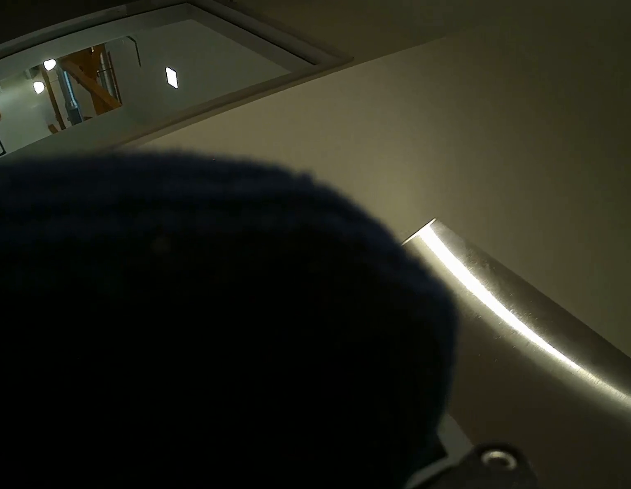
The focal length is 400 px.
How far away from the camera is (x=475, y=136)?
0.481m

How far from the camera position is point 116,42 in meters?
3.306

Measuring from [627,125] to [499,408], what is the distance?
0.595 m

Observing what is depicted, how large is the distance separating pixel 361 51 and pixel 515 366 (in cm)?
132.5

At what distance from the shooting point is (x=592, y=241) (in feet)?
1.168

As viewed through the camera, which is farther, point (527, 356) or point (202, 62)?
point (202, 62)

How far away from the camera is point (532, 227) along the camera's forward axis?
1.197 feet

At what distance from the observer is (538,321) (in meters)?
0.244

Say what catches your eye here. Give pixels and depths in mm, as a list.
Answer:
- dark fabric (107,375): 52 mm

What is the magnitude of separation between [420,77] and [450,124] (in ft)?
0.476

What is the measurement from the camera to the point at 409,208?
1.252 feet

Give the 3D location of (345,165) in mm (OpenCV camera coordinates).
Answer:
(31, -85, 427)

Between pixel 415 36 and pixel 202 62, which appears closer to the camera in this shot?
pixel 415 36

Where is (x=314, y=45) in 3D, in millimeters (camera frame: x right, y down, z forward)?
(-11, -671, 1337)

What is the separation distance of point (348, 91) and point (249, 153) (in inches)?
7.67

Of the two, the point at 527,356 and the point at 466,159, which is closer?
the point at 527,356

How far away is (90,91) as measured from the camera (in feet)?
12.399

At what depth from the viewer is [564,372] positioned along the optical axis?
0.219 meters
